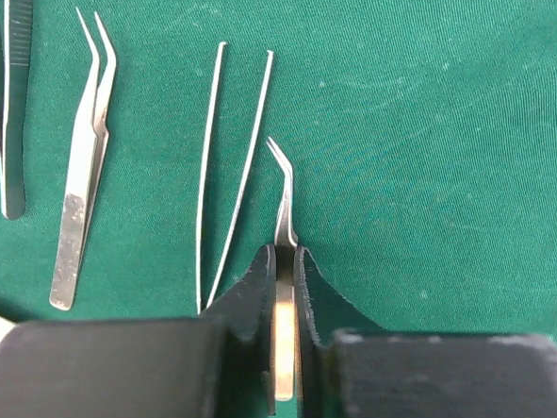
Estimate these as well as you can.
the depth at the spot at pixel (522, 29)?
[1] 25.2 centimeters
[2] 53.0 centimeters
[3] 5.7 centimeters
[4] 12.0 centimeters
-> 4
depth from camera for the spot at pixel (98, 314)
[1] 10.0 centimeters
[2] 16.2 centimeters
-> 2
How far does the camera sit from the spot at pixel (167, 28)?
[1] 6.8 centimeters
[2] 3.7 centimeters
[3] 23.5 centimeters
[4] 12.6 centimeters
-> 4
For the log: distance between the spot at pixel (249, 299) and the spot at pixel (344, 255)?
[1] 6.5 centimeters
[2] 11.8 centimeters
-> 1
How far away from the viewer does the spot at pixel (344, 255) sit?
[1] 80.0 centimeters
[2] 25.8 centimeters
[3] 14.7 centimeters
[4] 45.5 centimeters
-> 3
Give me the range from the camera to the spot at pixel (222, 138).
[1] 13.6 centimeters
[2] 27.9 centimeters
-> 1
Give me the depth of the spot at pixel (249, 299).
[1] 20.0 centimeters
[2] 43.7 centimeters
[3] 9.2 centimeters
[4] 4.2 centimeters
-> 3
